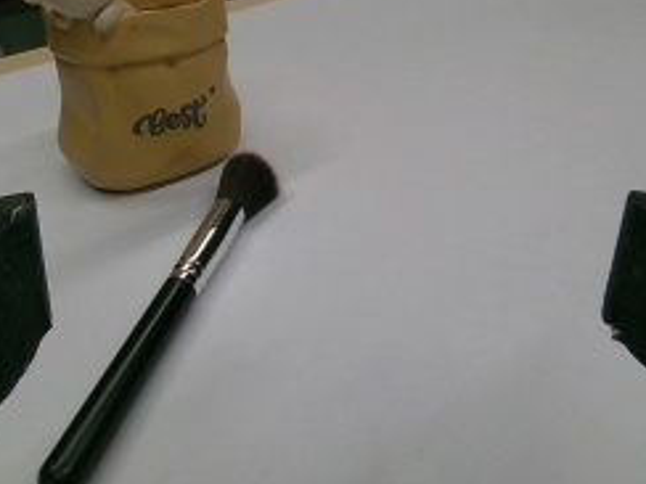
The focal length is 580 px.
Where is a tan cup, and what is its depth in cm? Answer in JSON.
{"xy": [146, 93], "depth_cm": 23.1}
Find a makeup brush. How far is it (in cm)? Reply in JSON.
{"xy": [244, 194], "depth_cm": 22.7}
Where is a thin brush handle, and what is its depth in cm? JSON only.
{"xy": [78, 453], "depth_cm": 14.3}
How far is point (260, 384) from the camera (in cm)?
16.4
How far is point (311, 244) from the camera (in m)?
0.214
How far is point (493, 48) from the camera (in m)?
0.368
